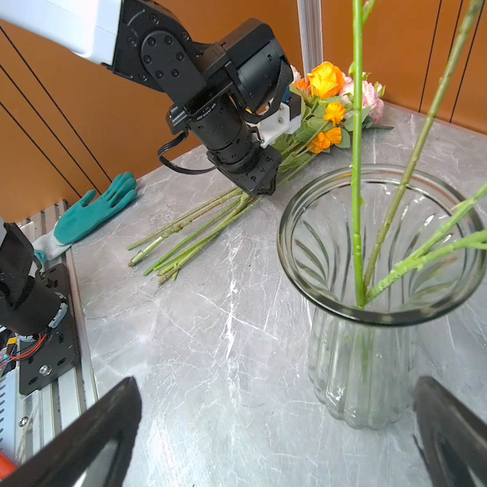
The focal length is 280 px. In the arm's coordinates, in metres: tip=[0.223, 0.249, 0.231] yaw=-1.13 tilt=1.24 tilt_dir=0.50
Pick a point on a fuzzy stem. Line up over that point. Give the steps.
Fuzzy stem: at (399, 190)
Where the gripper would land: (320, 473)
Offset right in the picture ≈ 0.069 m
Offset up in the picture ≈ 0.099 m
Picture right, in the arm's axes = (cos(yaw), sin(yaw)) = (cos(-1.13), sin(-1.13)) = (0.427, -0.904)
Picture up, in the arm's axes = (-sin(yaw), cos(yaw)) = (0.904, 0.427)
Move = offset right × picture right + offset up × picture up = 0.069 × (0.427, -0.904) + 0.099 × (0.904, 0.427) = (0.119, -0.020) m
Goal = tip + move = (0.223, 0.249) + (0.119, -0.020) = (0.342, 0.229) m
Length of the move = √(0.119² + (-0.020)²) = 0.121 m
Lined up already (within 0.02 m)? 0.121 ≥ 0.02, so no
